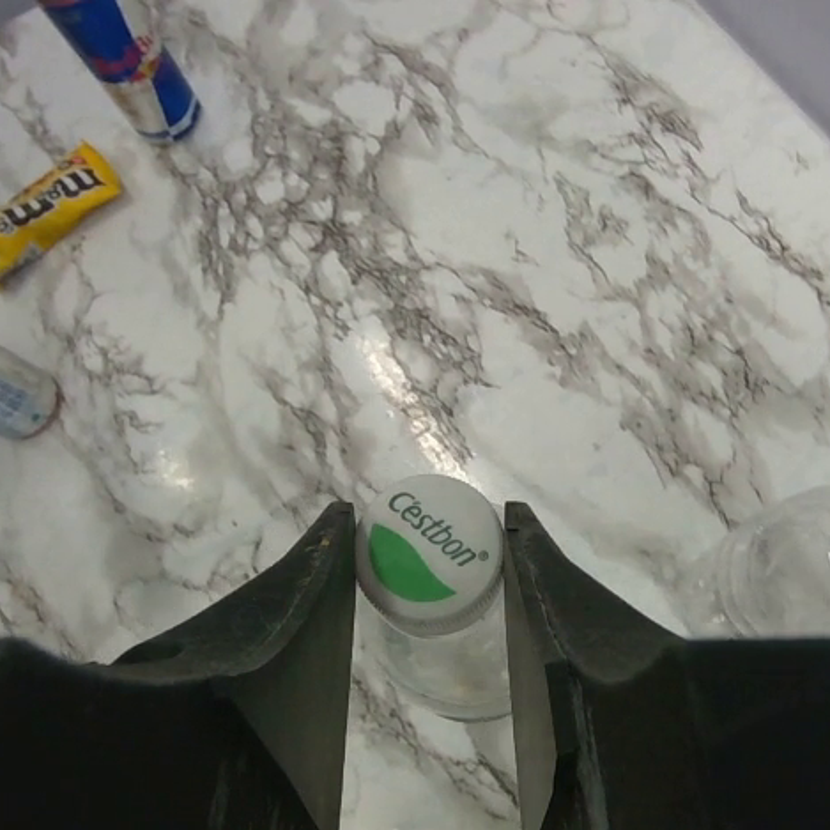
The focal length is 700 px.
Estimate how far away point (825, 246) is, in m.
0.449
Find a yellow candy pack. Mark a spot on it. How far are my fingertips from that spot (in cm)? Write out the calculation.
Where the fingertips would meet: at (432, 520), depth ≈ 14.9 cm
Yellow candy pack: at (41, 213), depth ≈ 49.4 cm
Forward = object depth - fingertip depth = 49.4 - 14.9 = 34.5 cm
Right of the fingertips ≈ -29.5 cm
Down from the fingertips ≈ -17.4 cm
Distance = √(forward² + right² + down²) = √(34.5² + (-29.5)² + (-17.4)²) = 48.6 cm
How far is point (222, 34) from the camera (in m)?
0.560
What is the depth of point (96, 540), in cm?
44.2
